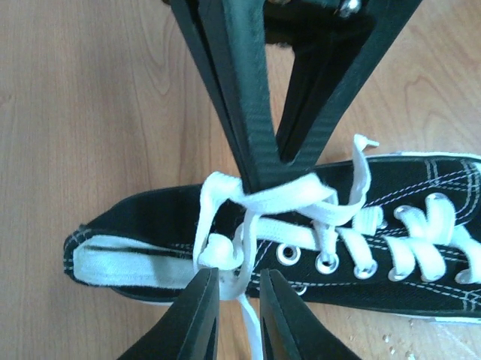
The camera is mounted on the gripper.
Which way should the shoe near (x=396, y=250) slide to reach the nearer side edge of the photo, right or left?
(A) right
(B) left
(A) right
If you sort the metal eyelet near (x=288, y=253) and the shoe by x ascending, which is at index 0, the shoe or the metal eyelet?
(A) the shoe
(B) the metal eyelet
(B) the metal eyelet
